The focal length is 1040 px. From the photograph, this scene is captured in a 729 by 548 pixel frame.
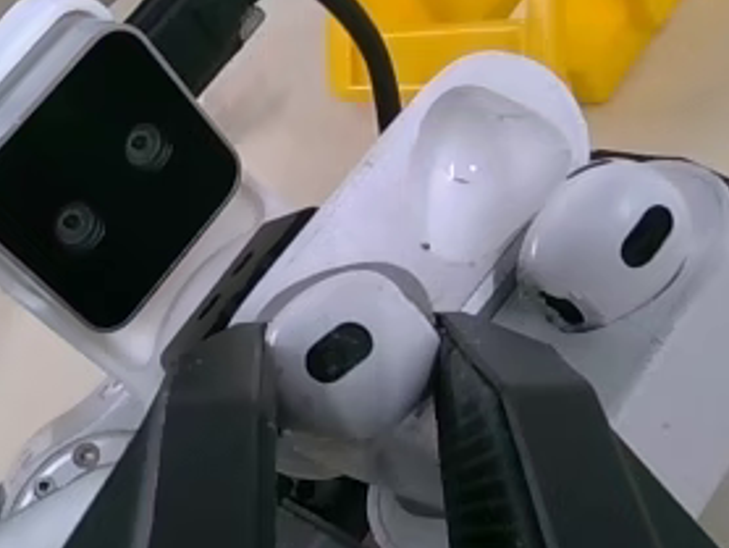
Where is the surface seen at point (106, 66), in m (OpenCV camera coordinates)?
(-0.043, -0.034, 0.170)

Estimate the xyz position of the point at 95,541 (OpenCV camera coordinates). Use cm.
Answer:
(-1.8, 1.8, 6.8)

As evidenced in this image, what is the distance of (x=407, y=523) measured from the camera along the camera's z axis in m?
0.120

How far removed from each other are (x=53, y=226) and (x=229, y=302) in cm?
3.3

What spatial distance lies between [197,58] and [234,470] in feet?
0.438

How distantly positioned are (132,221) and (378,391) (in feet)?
0.280

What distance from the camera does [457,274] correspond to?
4.68 inches

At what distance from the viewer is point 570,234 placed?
0.114m

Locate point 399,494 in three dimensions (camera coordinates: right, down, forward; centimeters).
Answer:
(0.4, 2.5, 11.9)

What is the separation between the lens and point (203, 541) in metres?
0.066

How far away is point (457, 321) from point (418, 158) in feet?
0.070

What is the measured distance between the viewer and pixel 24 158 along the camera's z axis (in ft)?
0.540

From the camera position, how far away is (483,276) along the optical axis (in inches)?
4.71

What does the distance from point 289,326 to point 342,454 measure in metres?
0.017

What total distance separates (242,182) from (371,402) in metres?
0.095

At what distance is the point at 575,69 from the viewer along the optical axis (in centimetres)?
33.9

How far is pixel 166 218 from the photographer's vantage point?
183mm

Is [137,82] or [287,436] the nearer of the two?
[287,436]

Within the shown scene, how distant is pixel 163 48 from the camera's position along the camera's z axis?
0.187 metres
